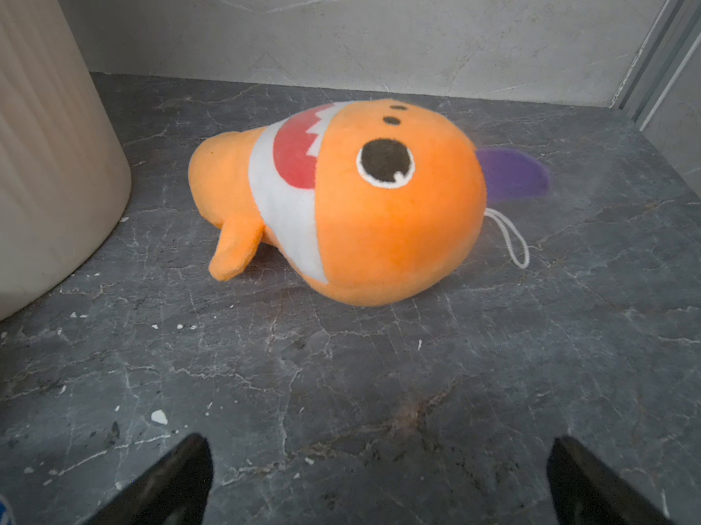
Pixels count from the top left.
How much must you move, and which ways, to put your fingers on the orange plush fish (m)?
left: 0.010 meters / up: 0.046 meters / forward: 0.079 meters
